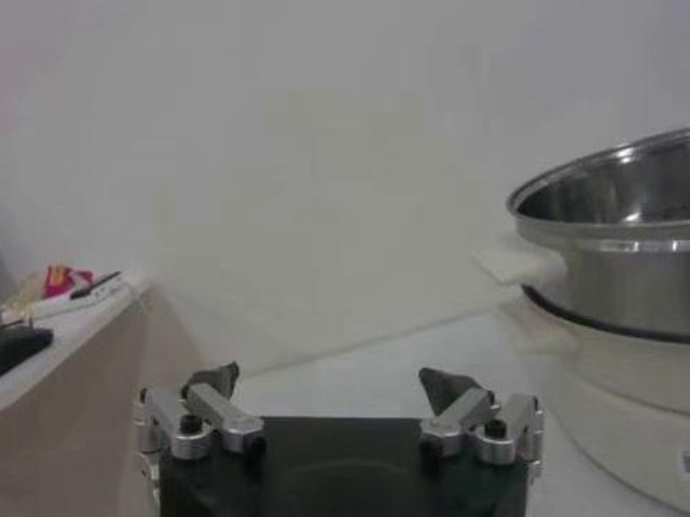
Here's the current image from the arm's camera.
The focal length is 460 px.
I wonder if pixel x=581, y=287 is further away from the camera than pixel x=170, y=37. no
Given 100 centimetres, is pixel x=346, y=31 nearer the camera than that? yes
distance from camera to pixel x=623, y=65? About 61.5 centimetres from the camera.
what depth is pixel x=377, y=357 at Roughly 66.7 centimetres from the viewpoint.
